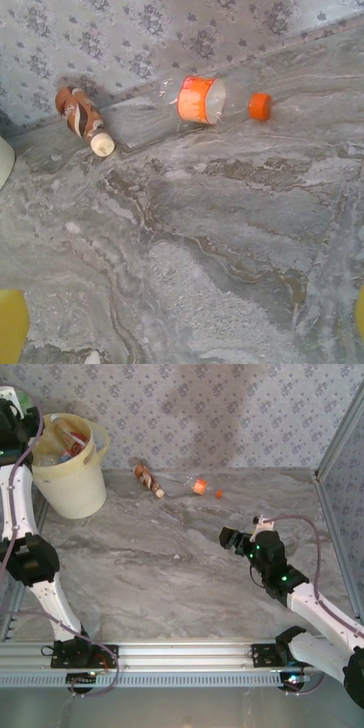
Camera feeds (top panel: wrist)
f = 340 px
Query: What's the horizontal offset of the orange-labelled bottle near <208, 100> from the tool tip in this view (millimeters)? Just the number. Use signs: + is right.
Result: 26
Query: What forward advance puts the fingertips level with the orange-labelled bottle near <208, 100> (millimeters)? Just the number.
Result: 341
